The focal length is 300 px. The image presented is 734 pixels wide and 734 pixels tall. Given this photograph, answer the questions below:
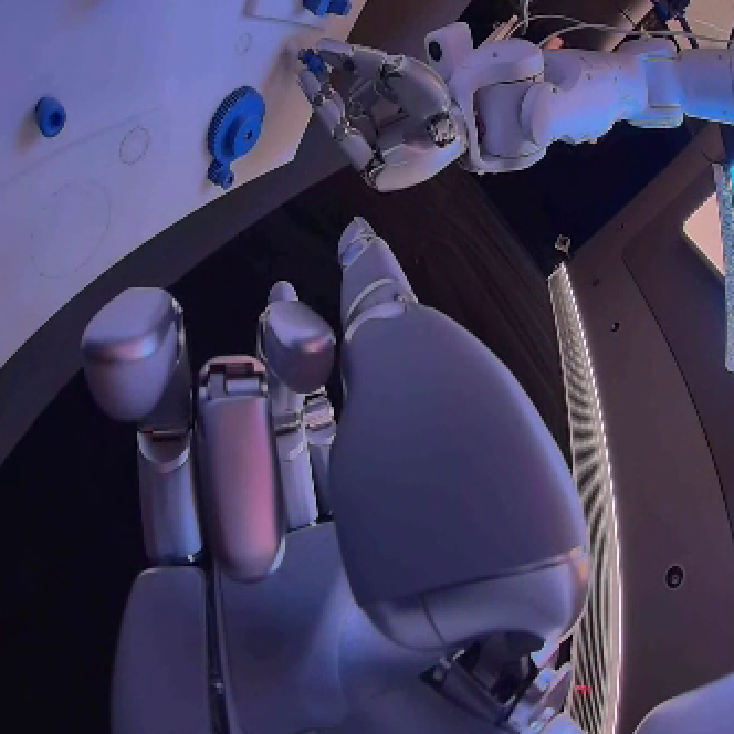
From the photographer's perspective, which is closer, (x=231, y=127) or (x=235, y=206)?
(x=231, y=127)

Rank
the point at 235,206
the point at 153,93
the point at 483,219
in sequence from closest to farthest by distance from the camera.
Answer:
the point at 153,93
the point at 235,206
the point at 483,219

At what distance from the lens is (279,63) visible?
209mm

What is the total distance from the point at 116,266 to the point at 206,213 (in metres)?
0.120

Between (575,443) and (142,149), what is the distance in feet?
6.533

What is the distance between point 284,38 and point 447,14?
0.459 m

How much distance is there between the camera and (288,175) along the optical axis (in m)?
0.419

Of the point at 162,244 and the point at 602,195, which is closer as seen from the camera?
the point at 162,244

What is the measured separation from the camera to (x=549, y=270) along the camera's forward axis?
99.80 inches

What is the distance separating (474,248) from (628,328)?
3.772 ft

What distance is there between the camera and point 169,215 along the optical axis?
0.225 m

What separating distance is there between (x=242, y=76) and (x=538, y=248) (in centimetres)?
296.2

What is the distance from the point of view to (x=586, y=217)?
2.224 m

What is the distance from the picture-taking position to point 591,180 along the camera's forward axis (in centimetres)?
206.4

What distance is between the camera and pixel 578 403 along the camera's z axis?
1616 mm

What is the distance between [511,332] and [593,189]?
1.812 meters

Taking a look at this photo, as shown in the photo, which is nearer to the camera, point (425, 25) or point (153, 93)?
point (153, 93)

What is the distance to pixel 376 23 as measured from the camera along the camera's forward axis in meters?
0.277

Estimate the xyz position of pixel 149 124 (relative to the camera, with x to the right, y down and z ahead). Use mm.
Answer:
(-147, -128, 142)

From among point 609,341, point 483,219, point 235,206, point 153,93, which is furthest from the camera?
point 483,219

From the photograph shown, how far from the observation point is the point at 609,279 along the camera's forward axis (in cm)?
185.3

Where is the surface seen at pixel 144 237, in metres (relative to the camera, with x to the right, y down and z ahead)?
(-0.198, -0.089, 0.211)

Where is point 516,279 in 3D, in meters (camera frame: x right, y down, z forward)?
(1.075, -0.493, 1.951)
